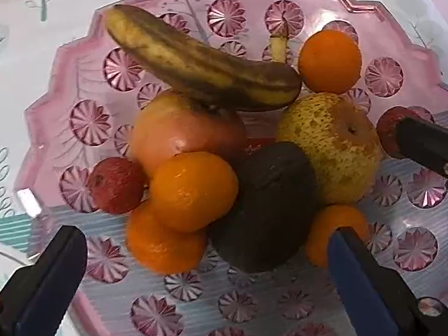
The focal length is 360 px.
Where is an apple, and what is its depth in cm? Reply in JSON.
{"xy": [183, 128], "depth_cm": 19.0}
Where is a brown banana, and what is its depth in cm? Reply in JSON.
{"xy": [200, 63], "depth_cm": 18.1}
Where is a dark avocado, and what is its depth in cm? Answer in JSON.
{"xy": [267, 206], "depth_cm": 16.9}
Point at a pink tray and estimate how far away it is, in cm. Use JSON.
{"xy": [427, 103], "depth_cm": 21.2}
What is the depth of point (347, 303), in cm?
9.5
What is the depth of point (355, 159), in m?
0.19
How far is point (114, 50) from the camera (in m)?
0.23
